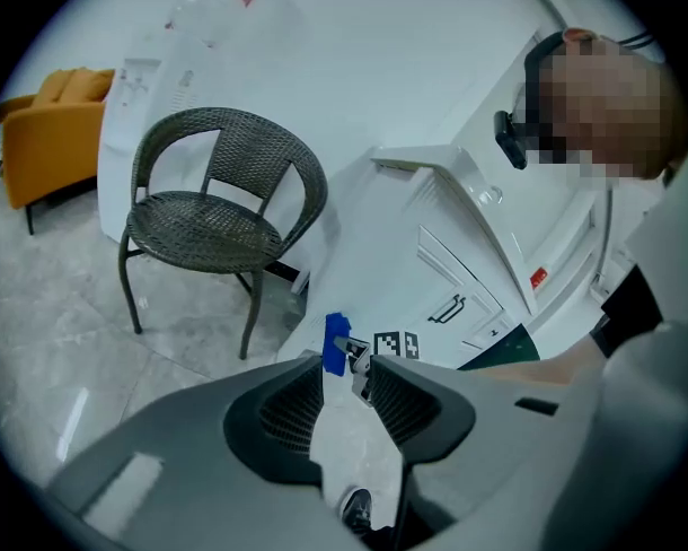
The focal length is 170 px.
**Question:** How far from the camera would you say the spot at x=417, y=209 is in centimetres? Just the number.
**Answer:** 28.2

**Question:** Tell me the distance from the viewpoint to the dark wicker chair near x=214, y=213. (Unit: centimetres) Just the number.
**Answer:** 42.3

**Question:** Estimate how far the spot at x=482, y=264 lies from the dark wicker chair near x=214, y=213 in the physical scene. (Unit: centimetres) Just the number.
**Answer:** 76.7

